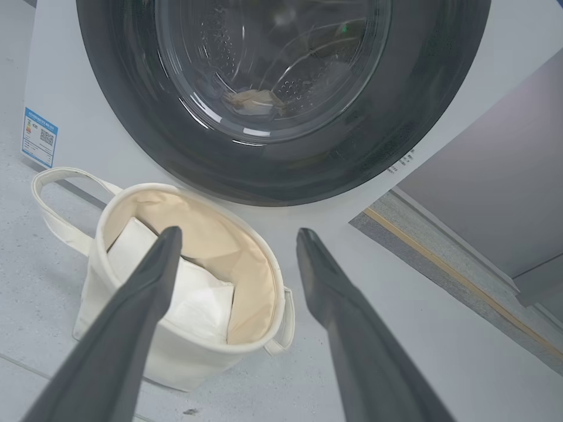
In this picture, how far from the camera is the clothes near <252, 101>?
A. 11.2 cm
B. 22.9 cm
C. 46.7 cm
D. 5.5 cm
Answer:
C. 46.7 cm
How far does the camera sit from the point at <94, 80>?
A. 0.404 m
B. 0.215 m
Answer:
A. 0.404 m
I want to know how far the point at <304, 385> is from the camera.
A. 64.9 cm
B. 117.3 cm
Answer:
A. 64.9 cm
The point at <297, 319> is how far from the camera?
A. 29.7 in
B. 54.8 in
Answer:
A. 29.7 in
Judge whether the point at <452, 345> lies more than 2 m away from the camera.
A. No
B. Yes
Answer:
A. No
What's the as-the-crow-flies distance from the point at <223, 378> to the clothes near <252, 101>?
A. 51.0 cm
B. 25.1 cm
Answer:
A. 51.0 cm
